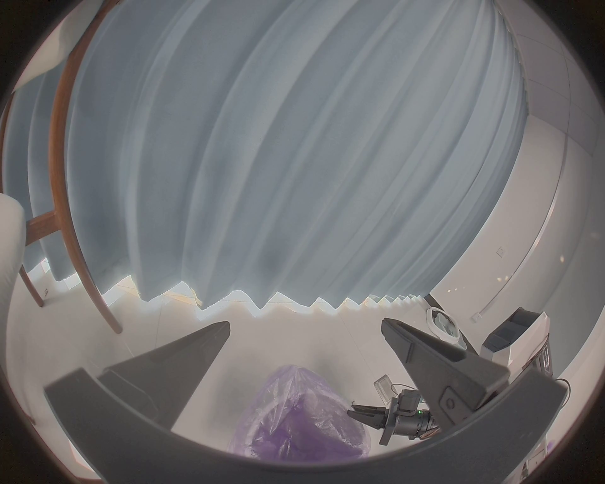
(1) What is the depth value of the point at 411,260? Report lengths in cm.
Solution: 83.0 centimeters
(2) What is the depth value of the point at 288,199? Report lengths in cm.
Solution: 41.7 centimeters
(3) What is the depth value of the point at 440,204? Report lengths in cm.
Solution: 62.5 centimeters
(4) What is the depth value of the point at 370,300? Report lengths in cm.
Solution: 102.6 centimeters
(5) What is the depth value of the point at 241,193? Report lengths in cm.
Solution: 32.7 centimeters
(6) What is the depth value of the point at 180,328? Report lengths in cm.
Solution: 40.3 centimeters
